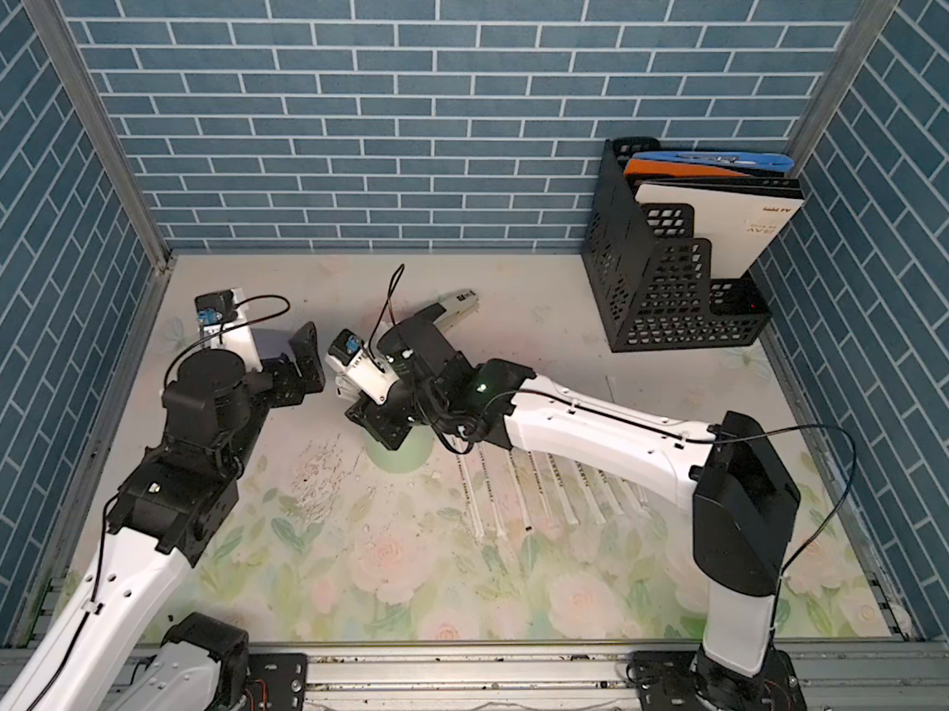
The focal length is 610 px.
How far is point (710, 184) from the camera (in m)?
0.931
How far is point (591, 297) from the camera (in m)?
1.169
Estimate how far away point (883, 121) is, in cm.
89.3
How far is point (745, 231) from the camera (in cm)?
96.6
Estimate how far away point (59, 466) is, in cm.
94.4
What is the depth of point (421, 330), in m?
0.632
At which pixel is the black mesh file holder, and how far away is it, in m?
(651, 284), 0.941 m
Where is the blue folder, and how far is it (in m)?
(743, 162), 0.965 m
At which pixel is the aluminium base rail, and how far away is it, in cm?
(903, 688), 77.2 cm
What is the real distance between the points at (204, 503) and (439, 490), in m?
0.469
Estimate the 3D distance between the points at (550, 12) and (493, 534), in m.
0.768
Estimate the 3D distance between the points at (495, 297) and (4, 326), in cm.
77.8
